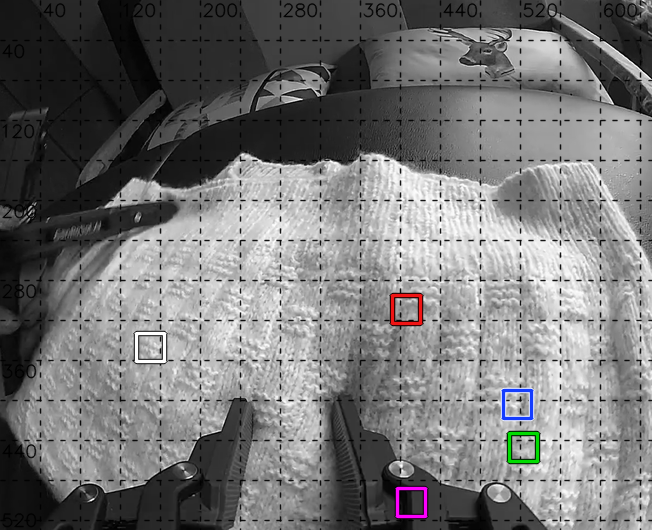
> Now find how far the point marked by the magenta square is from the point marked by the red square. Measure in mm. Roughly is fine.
74 millimeters
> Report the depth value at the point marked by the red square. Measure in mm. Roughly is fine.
123 millimeters
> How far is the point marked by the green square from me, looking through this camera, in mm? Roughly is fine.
80 millimeters
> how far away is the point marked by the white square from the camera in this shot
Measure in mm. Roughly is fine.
144 millimeters
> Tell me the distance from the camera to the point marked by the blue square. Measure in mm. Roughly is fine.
90 millimeters
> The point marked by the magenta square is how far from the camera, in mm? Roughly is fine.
59 millimeters
